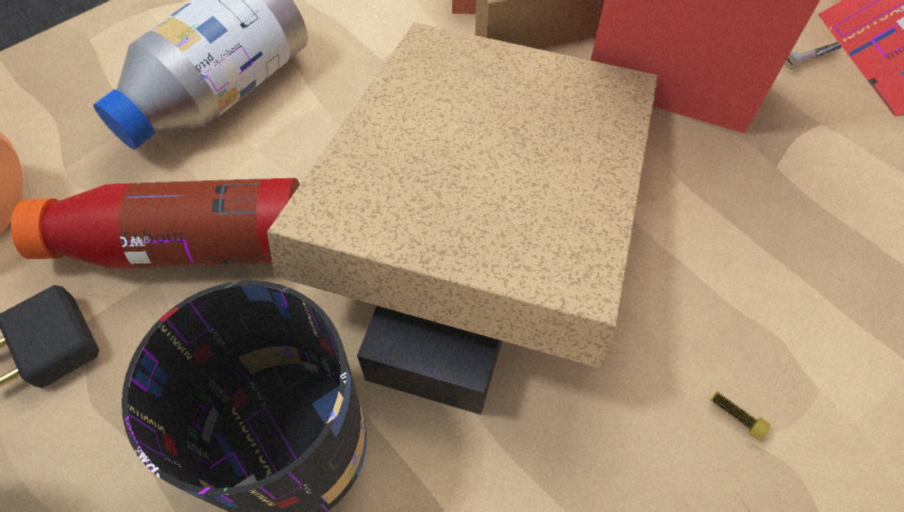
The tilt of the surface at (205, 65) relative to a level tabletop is 50°.
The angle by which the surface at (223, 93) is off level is 89°.
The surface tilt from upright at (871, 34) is 58°.
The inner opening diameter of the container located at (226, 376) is 0.07 meters.
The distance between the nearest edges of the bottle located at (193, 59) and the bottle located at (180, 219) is 0.03 meters.
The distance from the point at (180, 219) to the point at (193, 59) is 0.09 meters.
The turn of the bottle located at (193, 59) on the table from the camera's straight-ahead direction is 39°.
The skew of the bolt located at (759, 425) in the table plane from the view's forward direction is 49°.
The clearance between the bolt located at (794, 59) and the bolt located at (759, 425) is 0.22 meters.
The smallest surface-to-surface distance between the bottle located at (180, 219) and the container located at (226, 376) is 0.05 meters.
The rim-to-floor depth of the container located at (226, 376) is 0.08 meters.
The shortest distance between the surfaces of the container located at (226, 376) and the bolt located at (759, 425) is 0.16 meters.
